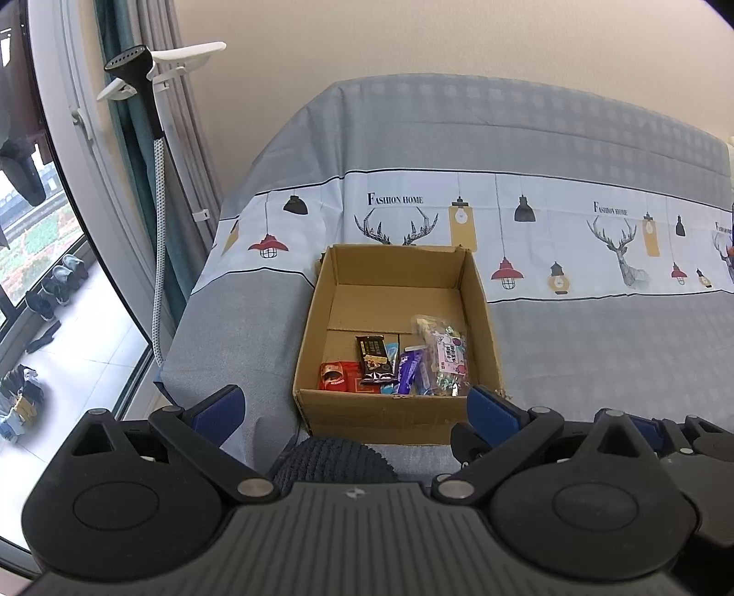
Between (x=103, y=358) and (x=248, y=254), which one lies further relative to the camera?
(x=103, y=358)

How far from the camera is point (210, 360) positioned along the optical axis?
1.453 feet

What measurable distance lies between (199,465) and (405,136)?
32.53 inches

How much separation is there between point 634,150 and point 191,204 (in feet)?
4.291

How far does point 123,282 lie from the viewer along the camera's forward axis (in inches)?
36.76

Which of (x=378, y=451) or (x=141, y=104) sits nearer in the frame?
(x=378, y=451)

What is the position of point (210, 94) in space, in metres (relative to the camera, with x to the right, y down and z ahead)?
(-0.496, -0.703, 0.886)

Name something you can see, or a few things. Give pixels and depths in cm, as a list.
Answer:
- bed [597, 349]: 58.6 cm
- snacks [404, 367]: 55.2 cm
- cardboard box [395, 415]: 45.3 cm

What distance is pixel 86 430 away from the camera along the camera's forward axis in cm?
6.9

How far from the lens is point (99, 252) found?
0.831 m

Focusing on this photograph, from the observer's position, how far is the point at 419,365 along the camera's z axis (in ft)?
1.823

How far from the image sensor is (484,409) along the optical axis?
0.394 ft

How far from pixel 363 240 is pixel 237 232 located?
277 mm

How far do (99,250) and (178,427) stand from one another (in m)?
1.092

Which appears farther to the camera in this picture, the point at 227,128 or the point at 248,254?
the point at 227,128

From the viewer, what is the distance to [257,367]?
456mm

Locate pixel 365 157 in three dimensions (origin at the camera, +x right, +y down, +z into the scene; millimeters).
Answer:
(11, -355, 755)

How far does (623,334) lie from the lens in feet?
1.967
